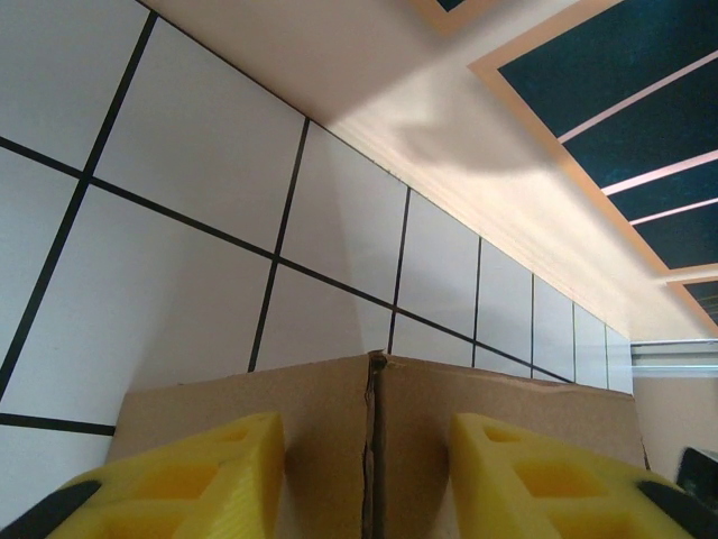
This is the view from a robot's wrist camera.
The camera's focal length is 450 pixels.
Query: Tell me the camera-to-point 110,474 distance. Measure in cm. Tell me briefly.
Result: Looks like 6.6 centimetres.
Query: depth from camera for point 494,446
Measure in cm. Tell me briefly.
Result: Depth: 7.5 centimetres.
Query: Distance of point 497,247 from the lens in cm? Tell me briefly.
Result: About 42.3 centimetres.
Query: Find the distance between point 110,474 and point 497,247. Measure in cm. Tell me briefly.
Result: Around 39.9 centimetres, point to point.
